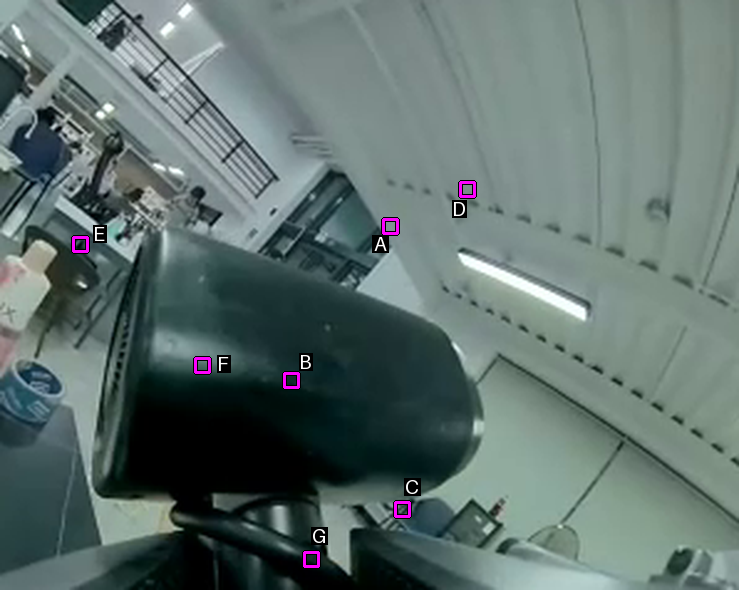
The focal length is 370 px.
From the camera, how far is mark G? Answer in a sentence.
The distance from the camera to mark G comes out to 0.09 meters.

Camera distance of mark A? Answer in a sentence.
From where the picture was taken, mark A is about 4.19 meters away.

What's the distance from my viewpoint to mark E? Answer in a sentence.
The image puts mark E at a depth of 2.03 meters.

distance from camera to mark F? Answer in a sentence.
The range from the camera to mark F is 0.08 meters.

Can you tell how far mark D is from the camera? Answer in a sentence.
By my estimate, mark D is 3.13 meters from the camera.

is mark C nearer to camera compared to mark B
No

